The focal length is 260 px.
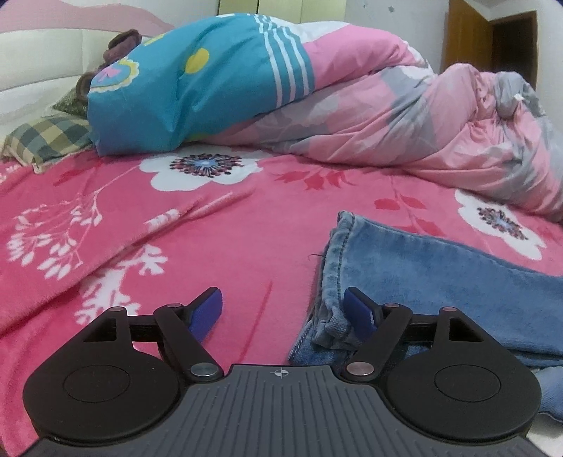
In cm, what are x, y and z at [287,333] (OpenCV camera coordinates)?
(0.3, 6.4, 15.9)

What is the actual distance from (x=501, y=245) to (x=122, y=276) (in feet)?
1.615

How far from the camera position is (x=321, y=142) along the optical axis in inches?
18.85

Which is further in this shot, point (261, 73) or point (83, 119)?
point (83, 119)

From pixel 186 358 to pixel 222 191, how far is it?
29.4cm

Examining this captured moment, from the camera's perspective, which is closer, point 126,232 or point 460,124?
point 126,232

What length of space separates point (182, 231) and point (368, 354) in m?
0.219

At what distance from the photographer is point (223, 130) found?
0.486 metres

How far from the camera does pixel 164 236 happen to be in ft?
0.763

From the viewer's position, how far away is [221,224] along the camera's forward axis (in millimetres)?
270

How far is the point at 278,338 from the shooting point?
0.155 meters

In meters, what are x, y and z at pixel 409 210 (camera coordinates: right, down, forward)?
(0.194, -0.033, 0.371)

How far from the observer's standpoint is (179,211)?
0.246 m

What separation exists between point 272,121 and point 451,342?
0.491m

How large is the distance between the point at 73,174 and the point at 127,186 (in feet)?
0.500

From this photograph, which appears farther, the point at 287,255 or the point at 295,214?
the point at 295,214

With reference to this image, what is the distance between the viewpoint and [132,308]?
0.511 feet

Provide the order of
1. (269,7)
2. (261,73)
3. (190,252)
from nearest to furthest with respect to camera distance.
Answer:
(190,252) → (261,73) → (269,7)

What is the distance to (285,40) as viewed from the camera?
0.420m

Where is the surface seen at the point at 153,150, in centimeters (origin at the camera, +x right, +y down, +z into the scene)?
(-25.3, -16.0, 45.9)

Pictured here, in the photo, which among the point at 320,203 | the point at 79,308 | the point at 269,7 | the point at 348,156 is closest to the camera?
the point at 79,308

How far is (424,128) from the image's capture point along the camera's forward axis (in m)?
0.457

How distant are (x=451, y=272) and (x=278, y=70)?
1.370 feet
